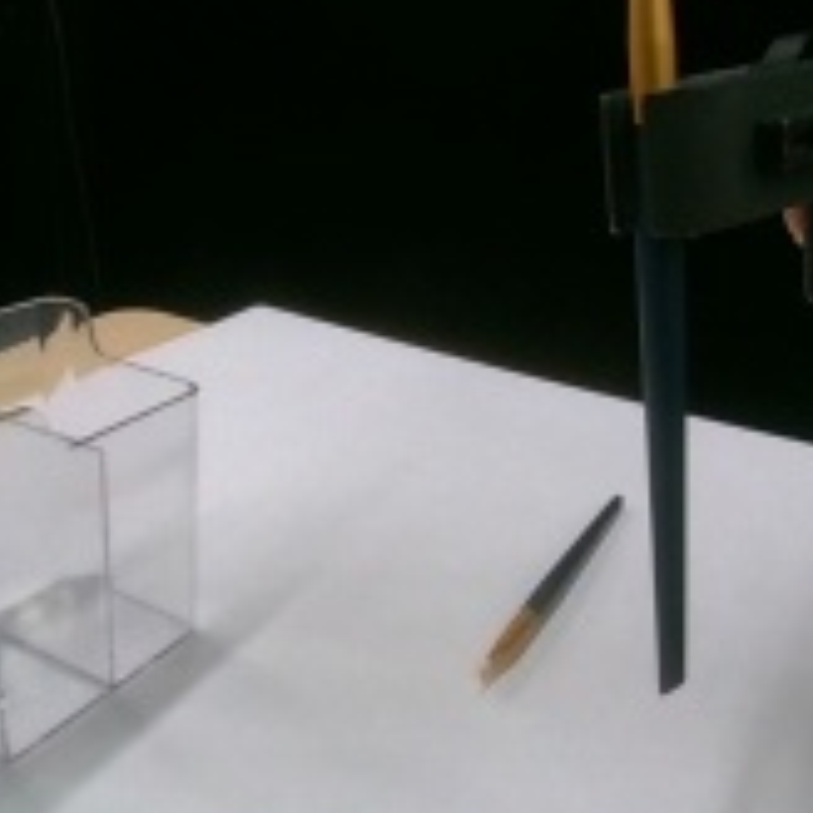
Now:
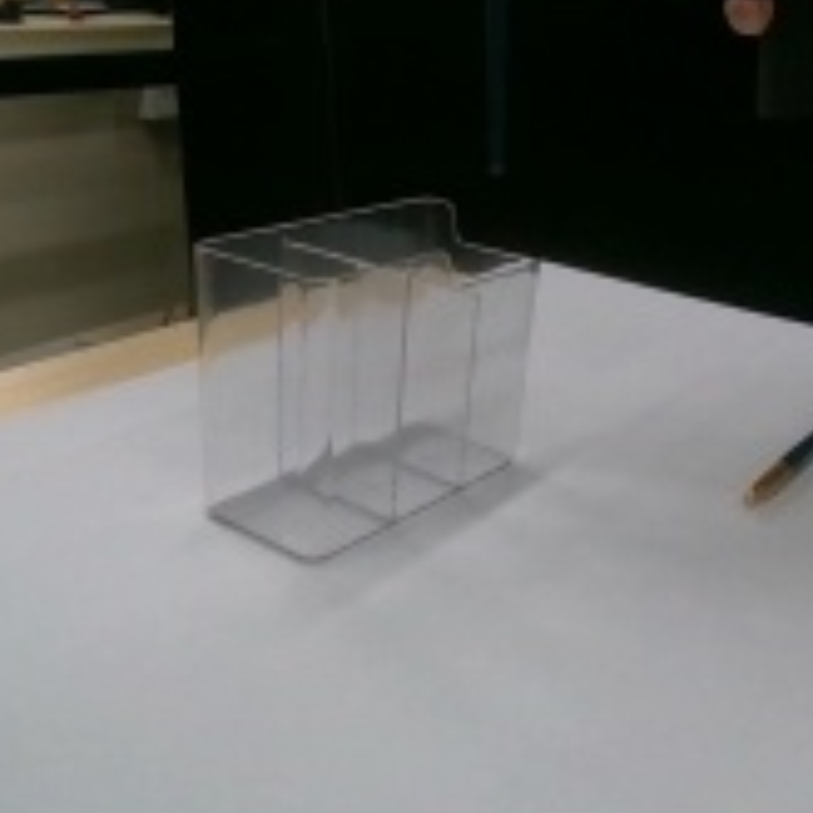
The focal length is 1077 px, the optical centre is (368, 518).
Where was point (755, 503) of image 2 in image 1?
[493, 675]
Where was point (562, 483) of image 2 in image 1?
[256, 660]
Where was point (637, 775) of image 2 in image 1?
out of view
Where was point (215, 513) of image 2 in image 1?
out of view
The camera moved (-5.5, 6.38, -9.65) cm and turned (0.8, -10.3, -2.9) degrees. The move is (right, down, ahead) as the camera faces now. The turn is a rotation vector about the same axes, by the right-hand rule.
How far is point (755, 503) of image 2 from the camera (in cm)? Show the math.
In image 1: (493, 675)
Lens distortion: small
With the camera's turn undone = (493, 675) rotated by (-0.8, 10.3, 2.9) degrees = (687, 708)
Shift in y = 708 - 503 = 205 px
Pixels from centre = 708 - 518 = 190 px
Depth = (focal length * move down - pixels from centre * move ahead) / shift = (1077 * 6.38 - 190 * (-9.65)) / 205 = (6871.26 - (-1833.5)) / 205 = 8704.76 / 205 = 42.5 cm
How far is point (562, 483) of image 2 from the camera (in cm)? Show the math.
In image 1: (256, 660)
Lens distortion: small
With the camera's turn undone = (256, 660) rotated by (-0.8, 10.3, 2.9) degrees = (443, 674)
Shift in y = 674 - 483 = 191 px
Pixels from centre = 674 - 518 = 156 px
Depth = (focal length * move down - pixels from centre * move ahead) / shift = (1077 * 6.38 - 156 * (-9.65)) / 191 = (6871.26 - (-1505.4)) / 191 = 8376.66 / 191 = 43.9 cm
